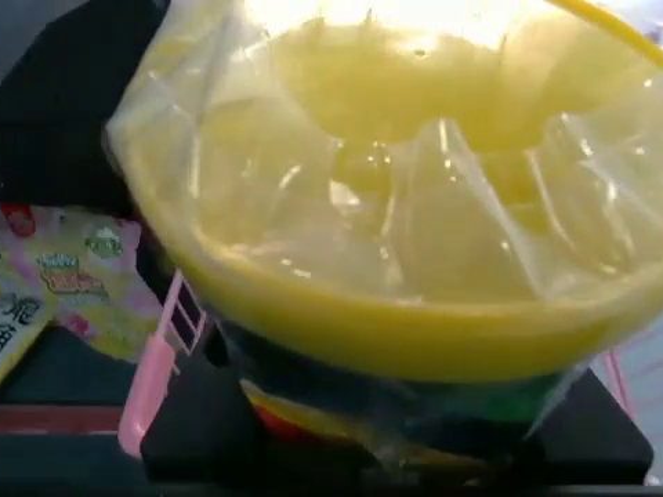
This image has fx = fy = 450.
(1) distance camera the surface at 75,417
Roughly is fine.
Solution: About 53 centimeters.
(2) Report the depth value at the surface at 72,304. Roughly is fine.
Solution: About 49 centimeters.
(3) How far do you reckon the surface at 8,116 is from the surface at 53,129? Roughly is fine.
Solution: About 5 centimeters.
